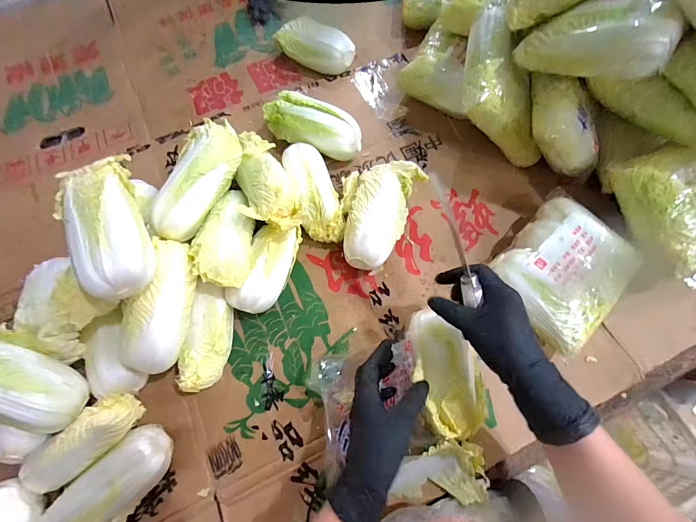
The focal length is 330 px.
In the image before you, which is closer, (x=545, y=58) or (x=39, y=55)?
(x=545, y=58)

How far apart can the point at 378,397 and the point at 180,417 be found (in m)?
0.273

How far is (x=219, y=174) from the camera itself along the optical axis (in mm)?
421

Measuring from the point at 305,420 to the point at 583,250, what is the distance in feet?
1.366

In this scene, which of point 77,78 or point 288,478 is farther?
point 77,78

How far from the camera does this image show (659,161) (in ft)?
1.372

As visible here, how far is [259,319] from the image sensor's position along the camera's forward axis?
1.539ft

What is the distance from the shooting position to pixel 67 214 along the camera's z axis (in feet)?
1.101

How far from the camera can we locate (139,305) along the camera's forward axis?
14.77 inches

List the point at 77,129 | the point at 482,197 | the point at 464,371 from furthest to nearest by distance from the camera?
the point at 77,129
the point at 482,197
the point at 464,371

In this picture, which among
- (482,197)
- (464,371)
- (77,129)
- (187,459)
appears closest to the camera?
(464,371)

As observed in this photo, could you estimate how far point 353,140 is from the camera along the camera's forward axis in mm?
512

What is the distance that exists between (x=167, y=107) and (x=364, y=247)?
1.563 feet

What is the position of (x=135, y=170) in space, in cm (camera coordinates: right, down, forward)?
(-35.0, -15.0, 54.7)

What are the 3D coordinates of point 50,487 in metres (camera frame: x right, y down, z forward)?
(-0.323, 0.246, 0.364)

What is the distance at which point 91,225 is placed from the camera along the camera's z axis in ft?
1.076

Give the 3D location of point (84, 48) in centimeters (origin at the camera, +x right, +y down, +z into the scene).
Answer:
(-52.2, -42.1, 65.9)

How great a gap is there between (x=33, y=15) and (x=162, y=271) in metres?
0.721

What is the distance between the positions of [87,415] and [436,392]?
38.6 cm

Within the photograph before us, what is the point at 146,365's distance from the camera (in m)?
0.379

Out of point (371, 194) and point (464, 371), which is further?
point (371, 194)

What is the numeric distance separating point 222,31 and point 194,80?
142 millimetres

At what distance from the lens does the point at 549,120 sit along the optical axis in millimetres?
429
